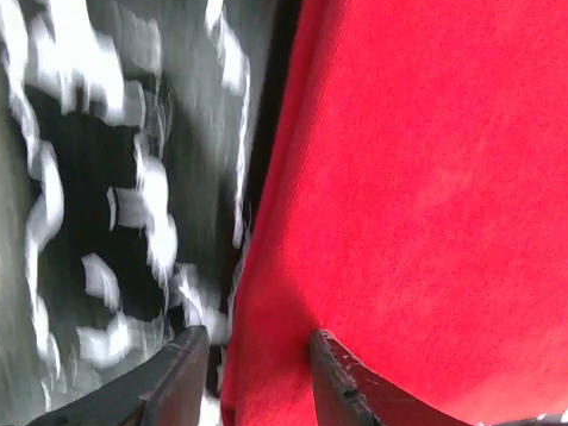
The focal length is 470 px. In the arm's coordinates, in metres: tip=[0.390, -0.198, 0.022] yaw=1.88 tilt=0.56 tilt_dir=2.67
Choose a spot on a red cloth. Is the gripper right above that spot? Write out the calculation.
Red cloth: at (449, 217)
Spot straight below the gripper: (256, 341)
Offset right in the picture ≈ 0.063 m
Offset up in the picture ≈ 0.037 m
Picture right, in the arm's axes = (cos(yaw), sin(yaw)) = (cos(1.88), sin(1.88)) = (-0.304, 0.953)
Picture up, in the arm's axes = (-sin(yaw), cos(yaw)) = (-0.953, -0.304)
Move = offset right × picture right + offset up × picture up = 0.063 × (-0.304, 0.953) + 0.037 × (-0.953, -0.304) = (-0.054, 0.049) m
Target = tip + move = (0.390, -0.198) + (-0.054, 0.049) = (0.336, -0.149) m
Length of the move = √((-0.054)² + 0.049²) = 0.073 m
Lined up (within 0.02 m)? 0.073 ≥ 0.02, so no
